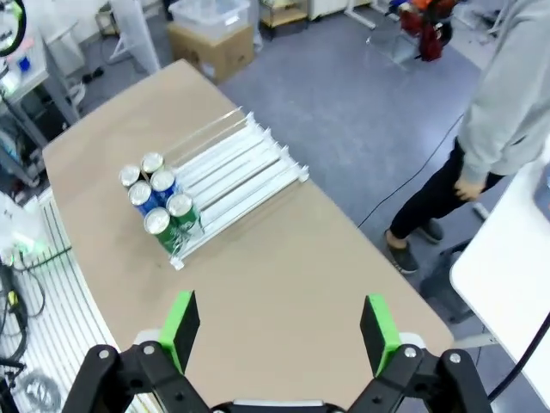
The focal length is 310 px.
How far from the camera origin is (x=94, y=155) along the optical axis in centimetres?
81.1

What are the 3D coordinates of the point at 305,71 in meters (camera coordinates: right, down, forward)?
(0.240, -1.094, 2.192)

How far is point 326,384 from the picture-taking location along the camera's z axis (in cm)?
55.6

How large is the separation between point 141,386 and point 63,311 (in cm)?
90.0

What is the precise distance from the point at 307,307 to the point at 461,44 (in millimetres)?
3377

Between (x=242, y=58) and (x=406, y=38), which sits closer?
(x=242, y=58)

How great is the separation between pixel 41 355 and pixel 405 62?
301.2 cm

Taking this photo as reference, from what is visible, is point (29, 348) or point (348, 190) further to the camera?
point (348, 190)

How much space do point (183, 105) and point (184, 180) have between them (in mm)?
282

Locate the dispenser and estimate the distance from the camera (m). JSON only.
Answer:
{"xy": [231, 177], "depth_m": 0.756}

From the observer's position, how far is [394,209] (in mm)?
1709

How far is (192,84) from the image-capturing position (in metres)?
0.92

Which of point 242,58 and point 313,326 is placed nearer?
point 313,326

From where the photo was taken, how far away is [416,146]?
6.223 ft

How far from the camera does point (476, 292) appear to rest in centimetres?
62.6

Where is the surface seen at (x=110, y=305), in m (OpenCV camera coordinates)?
(-0.380, 0.211, 0.626)

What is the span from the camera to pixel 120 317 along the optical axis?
61.6 cm

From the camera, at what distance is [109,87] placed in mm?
2228
